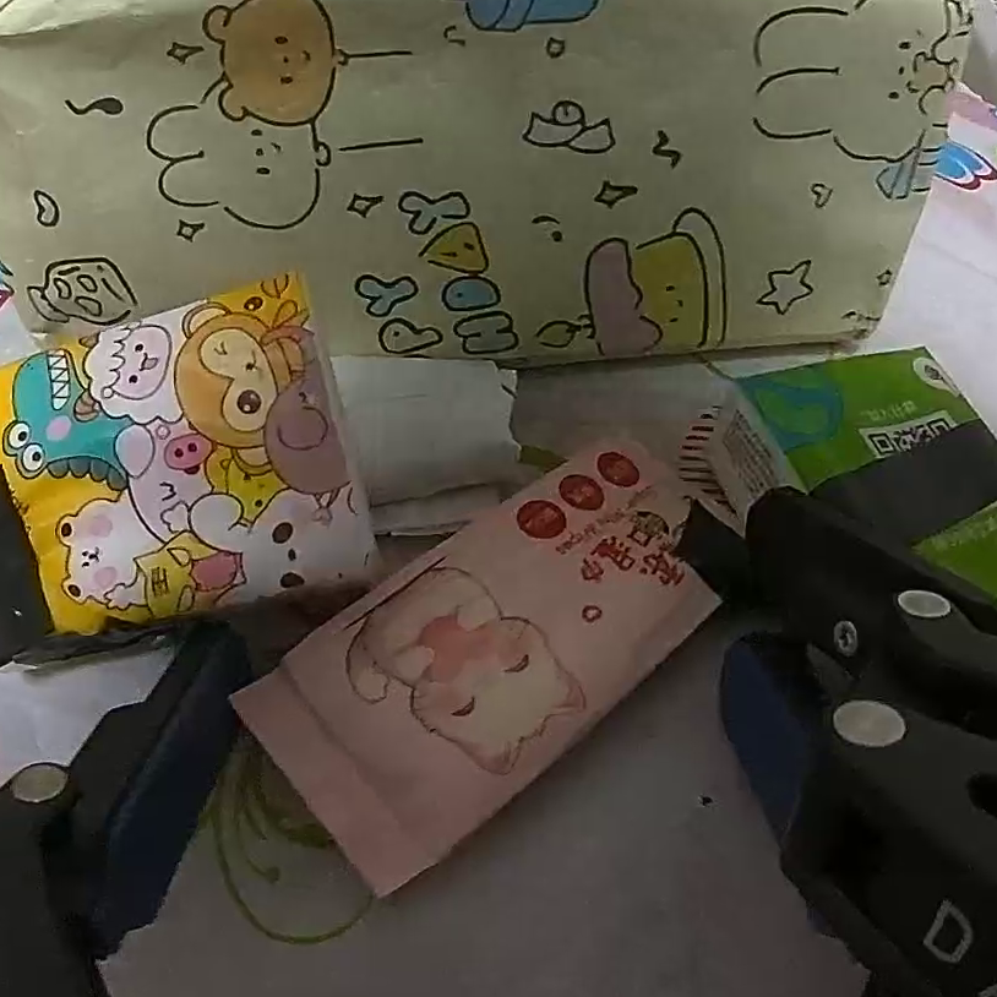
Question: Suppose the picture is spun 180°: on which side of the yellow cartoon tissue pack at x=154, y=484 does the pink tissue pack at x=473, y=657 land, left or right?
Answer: left

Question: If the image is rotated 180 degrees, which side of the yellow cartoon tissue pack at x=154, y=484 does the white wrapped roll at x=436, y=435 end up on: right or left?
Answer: left

